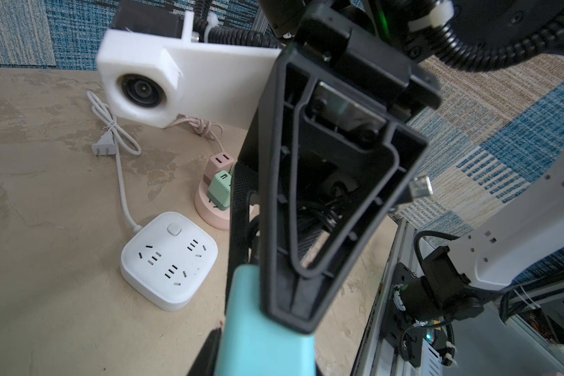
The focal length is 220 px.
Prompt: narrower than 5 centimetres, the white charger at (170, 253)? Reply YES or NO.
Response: NO.

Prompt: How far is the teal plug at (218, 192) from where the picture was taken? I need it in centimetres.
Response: About 33.5 centimetres.

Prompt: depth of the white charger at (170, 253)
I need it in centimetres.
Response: About 27.3 centimetres.

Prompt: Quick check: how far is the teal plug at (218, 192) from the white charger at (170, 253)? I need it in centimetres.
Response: About 10.6 centimetres.

